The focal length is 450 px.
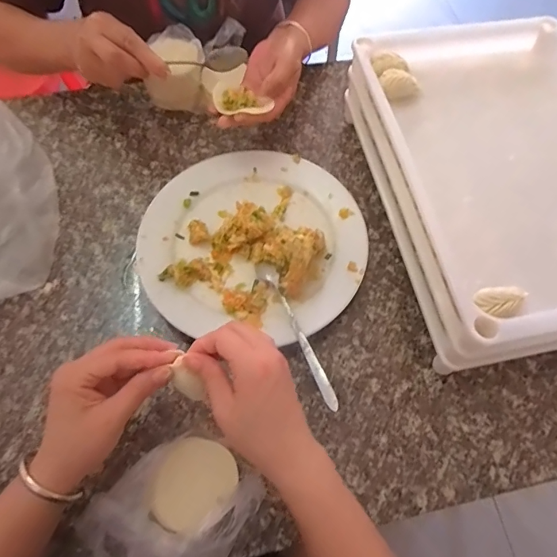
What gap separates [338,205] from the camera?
0.518 meters

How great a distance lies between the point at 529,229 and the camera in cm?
42.2

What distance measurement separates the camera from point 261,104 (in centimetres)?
50.0

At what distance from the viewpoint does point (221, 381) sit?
34.6cm

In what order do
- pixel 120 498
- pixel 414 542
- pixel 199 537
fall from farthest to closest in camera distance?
1. pixel 414 542
2. pixel 120 498
3. pixel 199 537

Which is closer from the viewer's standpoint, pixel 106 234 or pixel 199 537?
pixel 199 537

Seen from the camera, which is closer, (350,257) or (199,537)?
(199,537)

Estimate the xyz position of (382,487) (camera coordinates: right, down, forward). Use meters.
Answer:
(0.094, 0.189, 0.404)

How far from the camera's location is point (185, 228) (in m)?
0.514

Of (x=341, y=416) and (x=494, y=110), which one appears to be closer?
(x=341, y=416)

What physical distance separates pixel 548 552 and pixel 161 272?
1.293 meters

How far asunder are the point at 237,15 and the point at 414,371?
0.545 metres

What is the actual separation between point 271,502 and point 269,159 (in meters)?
0.374

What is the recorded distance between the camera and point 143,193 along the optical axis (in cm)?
55.8

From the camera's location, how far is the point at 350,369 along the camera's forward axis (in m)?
0.452

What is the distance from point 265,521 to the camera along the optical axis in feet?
1.295

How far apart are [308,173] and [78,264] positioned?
28.4 cm

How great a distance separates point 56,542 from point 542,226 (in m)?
0.523

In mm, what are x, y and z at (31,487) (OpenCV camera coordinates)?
(-183, 155, 347)

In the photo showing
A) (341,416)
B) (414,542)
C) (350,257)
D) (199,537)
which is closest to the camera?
(199,537)

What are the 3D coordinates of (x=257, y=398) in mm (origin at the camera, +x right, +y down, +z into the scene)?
(-14, 86, 325)

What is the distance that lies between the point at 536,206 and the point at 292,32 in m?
0.356

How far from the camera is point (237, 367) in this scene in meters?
0.332
